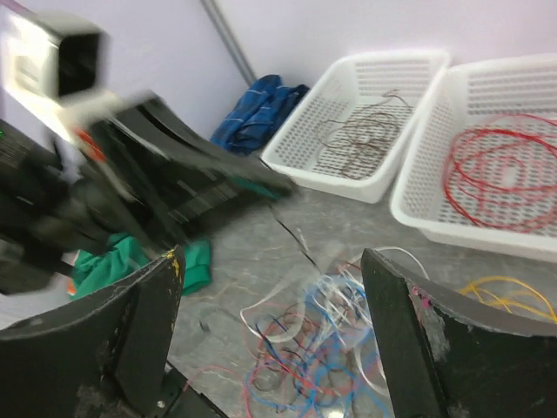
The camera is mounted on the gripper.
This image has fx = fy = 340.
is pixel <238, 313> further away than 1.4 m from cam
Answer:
no
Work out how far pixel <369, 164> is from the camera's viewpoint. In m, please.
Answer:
0.681
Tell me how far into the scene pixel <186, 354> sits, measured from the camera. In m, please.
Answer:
0.607
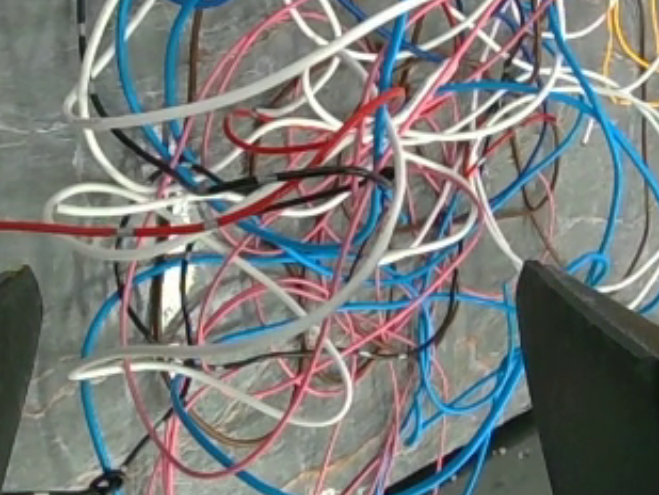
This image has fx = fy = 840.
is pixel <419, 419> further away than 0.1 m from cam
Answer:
yes
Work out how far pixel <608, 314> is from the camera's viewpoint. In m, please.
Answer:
0.119
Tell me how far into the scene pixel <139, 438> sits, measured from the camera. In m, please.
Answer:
0.206
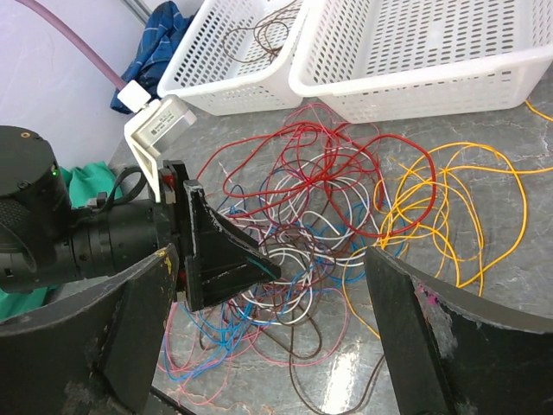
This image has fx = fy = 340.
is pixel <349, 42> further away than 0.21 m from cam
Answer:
yes
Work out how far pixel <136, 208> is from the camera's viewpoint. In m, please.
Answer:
0.246
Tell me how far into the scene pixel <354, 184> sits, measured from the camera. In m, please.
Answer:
0.406
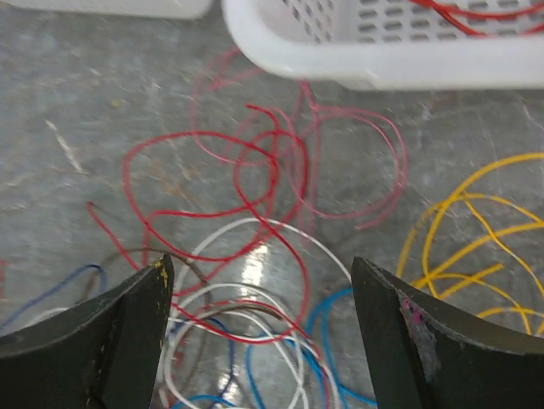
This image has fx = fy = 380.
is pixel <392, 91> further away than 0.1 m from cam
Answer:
yes
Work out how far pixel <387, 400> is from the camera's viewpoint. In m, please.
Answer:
0.107
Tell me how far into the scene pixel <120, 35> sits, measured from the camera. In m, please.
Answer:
0.304
